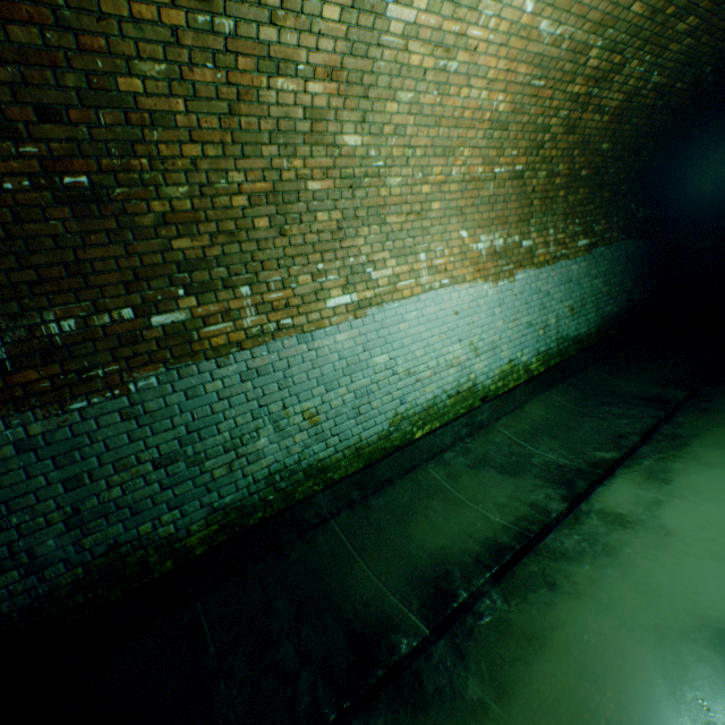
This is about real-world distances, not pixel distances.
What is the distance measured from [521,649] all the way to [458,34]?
492 centimetres

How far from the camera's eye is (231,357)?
3229 mm

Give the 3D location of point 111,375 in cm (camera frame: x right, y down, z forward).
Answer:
(-191, 10, 276)

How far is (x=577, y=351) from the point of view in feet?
20.6

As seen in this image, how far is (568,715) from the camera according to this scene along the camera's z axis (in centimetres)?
196

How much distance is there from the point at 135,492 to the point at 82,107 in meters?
2.69

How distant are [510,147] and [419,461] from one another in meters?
4.16

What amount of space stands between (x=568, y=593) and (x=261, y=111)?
434 cm

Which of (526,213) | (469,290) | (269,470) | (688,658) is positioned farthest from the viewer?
(526,213)

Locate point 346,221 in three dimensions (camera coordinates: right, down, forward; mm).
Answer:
(-169, -1448, 3721)

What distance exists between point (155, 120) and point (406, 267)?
2662mm

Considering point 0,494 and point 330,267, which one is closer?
point 0,494

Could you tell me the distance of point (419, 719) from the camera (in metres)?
2.11

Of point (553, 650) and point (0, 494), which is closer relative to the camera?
point (553, 650)

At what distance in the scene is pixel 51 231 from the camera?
8.08 ft

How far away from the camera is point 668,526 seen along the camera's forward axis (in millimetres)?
3025

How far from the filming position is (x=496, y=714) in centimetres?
204

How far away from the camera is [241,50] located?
100 inches

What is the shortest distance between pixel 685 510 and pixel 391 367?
2.95 meters

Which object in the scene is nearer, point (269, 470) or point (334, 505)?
point (269, 470)

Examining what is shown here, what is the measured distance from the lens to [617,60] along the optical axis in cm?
465

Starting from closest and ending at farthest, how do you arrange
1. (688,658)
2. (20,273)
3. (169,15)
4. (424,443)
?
(688,658)
(169,15)
(20,273)
(424,443)

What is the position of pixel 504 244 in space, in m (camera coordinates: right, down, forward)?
(2.03, -1.69, 5.19)
